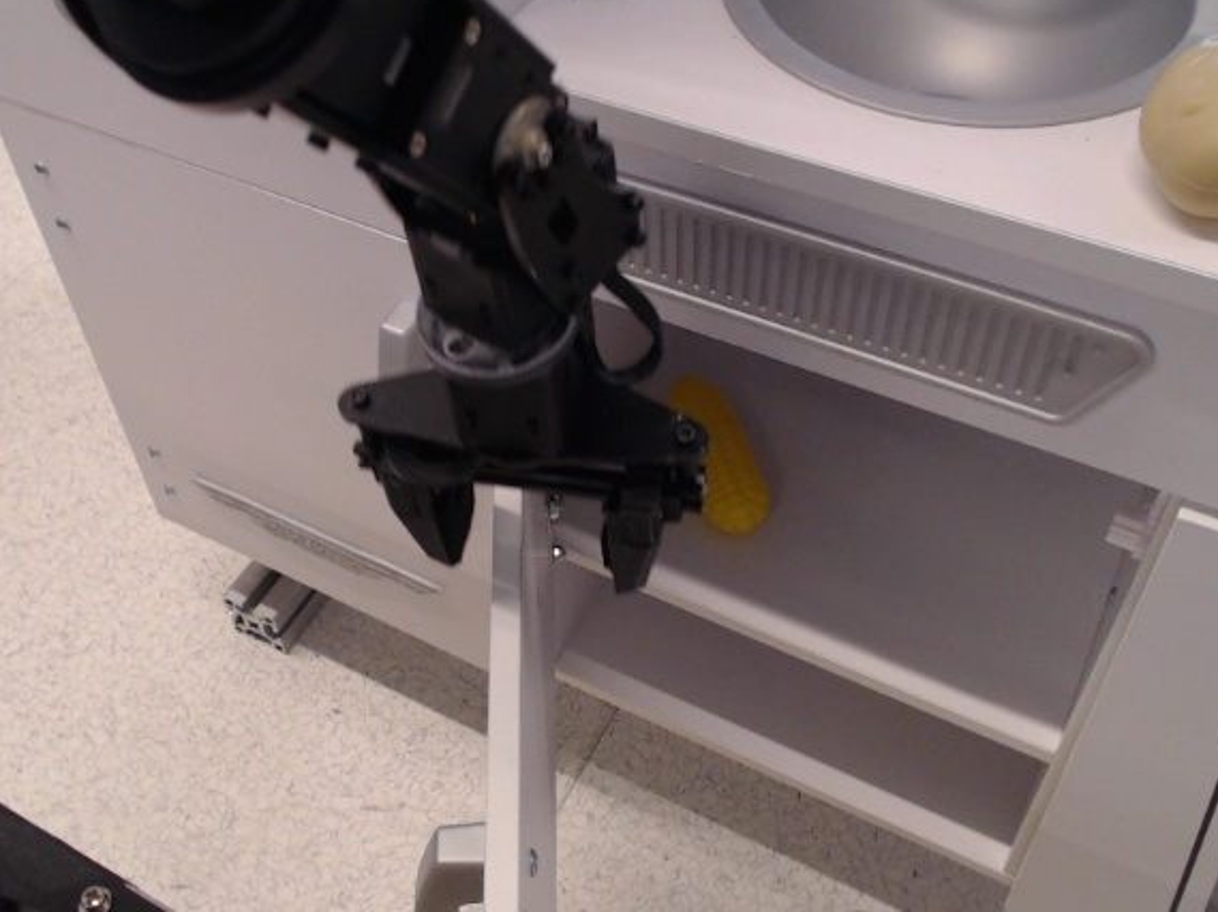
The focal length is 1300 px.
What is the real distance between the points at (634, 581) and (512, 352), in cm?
10.8
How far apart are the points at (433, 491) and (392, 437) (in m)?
0.020
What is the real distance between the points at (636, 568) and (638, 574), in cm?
0.4
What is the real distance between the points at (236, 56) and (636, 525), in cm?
20.0
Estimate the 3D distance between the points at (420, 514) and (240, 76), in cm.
20.1
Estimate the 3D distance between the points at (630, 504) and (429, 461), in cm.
6.0
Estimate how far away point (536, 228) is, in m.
0.272
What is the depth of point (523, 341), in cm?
30.6
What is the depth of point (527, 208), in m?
0.266
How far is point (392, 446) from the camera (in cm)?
36.8
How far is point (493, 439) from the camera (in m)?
0.345
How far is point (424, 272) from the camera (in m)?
0.304
